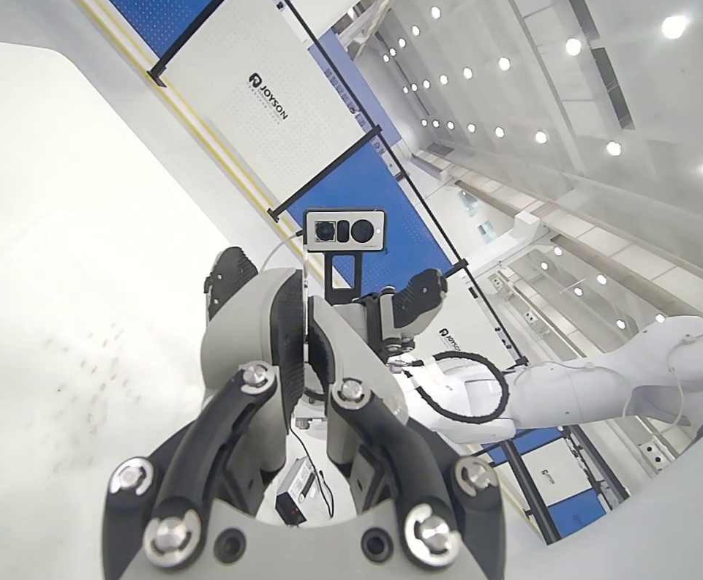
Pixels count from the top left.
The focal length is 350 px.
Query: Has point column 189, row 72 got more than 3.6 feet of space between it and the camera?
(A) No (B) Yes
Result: B
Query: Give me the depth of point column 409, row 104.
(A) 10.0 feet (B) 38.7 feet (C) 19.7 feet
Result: B
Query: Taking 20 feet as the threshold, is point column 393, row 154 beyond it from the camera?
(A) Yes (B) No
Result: B
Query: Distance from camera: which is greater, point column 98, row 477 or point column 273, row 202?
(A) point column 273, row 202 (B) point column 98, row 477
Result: A
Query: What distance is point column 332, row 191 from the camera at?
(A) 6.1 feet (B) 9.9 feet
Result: B
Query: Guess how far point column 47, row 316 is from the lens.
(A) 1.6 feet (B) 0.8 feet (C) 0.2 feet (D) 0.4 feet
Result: B
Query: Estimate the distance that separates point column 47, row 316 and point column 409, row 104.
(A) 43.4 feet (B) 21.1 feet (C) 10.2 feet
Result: A
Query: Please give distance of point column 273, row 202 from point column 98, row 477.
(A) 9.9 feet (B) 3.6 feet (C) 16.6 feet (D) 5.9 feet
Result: A
